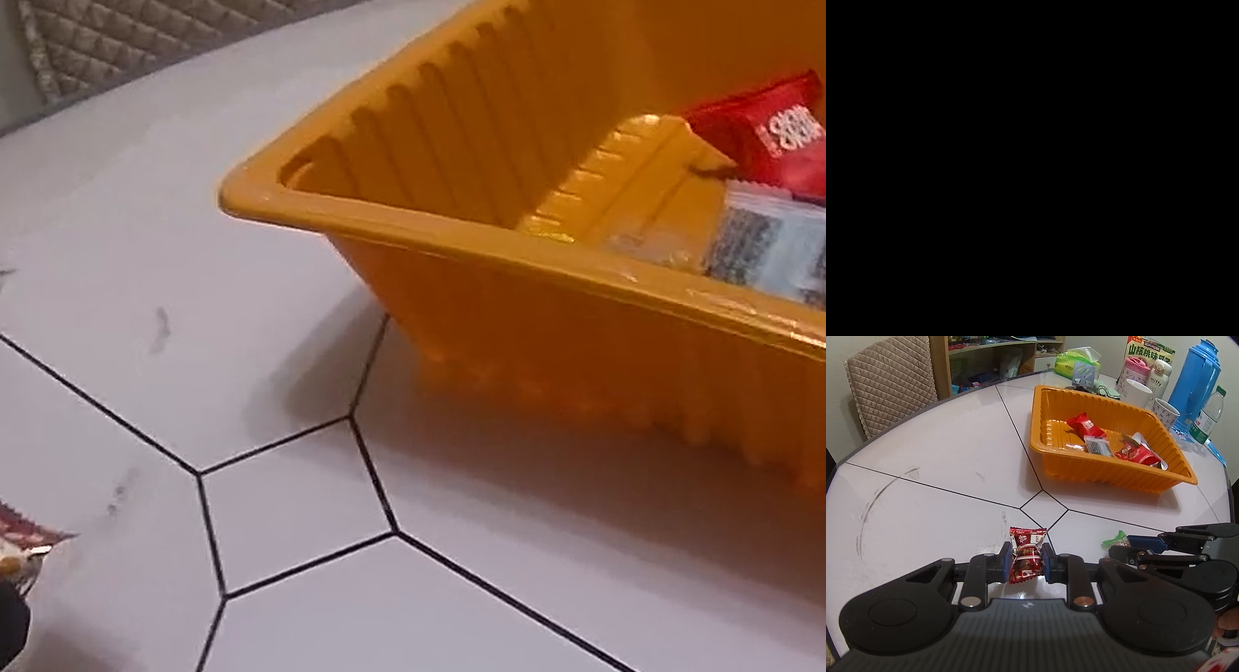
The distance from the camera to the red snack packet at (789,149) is 10.7 inches.
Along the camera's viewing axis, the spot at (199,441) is 10.3 inches out.
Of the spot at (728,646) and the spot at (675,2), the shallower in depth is the spot at (728,646).
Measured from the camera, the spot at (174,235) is 14.1 inches away.
